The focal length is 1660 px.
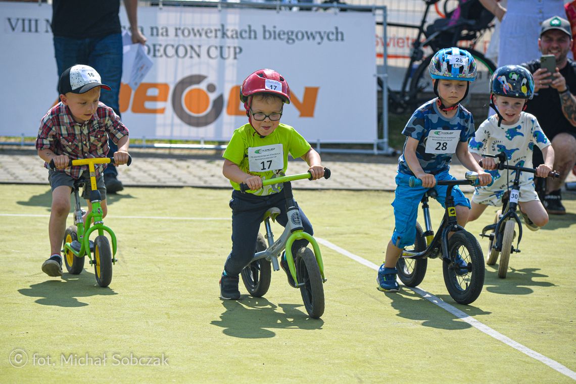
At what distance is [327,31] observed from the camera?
2623 cm

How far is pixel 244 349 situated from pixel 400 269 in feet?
13.3

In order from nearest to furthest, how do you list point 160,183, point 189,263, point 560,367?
point 560,367 → point 189,263 → point 160,183

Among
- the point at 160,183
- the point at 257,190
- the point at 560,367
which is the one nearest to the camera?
the point at 560,367

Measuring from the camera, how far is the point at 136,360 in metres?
8.59

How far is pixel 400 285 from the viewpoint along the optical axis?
12.9 metres

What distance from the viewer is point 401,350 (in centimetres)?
925

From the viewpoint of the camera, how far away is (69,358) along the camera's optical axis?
855cm

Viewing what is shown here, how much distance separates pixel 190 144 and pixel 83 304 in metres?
15.8

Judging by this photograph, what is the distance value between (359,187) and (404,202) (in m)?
9.78

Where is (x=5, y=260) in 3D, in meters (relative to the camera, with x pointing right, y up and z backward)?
(-2.25, -0.55, -13.23)

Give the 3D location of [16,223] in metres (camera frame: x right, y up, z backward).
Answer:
(-2.66, -0.31, -16.31)

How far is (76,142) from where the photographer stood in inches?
496

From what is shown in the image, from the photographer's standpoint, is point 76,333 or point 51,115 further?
point 51,115

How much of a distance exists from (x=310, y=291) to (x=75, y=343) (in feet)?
6.64

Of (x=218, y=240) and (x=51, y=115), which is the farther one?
(x=218, y=240)

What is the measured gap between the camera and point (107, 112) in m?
12.9

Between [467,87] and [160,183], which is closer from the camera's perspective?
[467,87]

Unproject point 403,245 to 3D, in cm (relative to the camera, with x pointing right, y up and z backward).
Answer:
(85, -39, -1223)

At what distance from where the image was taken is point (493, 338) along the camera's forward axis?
9812 mm

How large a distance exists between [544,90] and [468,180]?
826cm

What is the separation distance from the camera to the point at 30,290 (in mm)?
11500

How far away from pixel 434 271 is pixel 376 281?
45.0 inches
